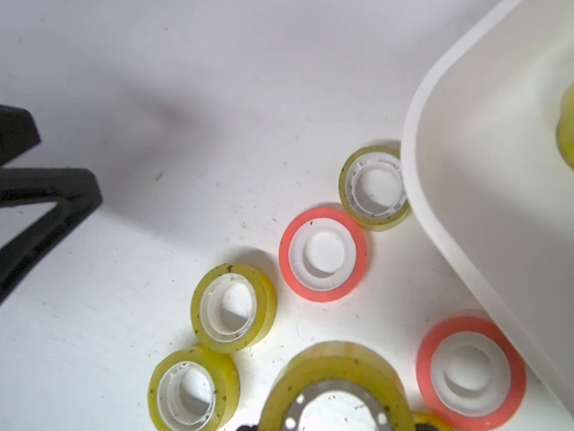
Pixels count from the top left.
The true width of the yellow tape at pixel (222, 338) is 4.8 centimetres.
